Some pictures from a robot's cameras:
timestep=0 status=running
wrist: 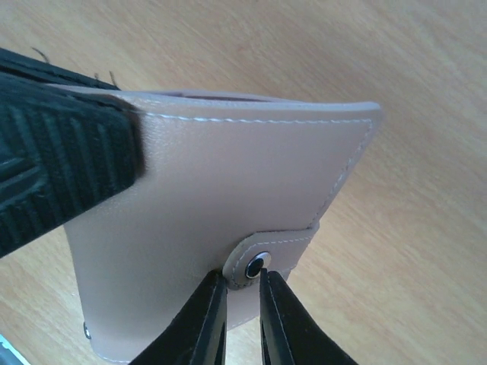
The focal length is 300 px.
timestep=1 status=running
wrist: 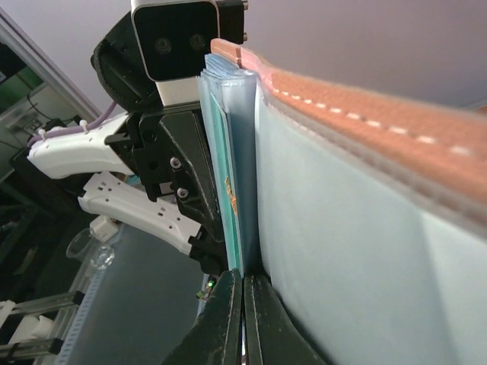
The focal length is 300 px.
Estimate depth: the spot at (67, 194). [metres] 0.448
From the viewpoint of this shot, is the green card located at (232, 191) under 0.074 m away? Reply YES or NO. NO.
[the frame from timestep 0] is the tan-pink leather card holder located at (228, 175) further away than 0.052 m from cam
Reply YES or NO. YES.
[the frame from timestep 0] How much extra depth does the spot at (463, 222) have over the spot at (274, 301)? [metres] 0.220
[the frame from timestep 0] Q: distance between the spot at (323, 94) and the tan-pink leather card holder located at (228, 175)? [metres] 0.271
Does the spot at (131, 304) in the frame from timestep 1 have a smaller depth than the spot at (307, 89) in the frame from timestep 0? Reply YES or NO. NO.
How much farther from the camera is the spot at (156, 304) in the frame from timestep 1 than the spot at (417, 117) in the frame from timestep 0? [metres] 0.329
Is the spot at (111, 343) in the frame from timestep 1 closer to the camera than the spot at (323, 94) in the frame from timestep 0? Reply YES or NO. NO.
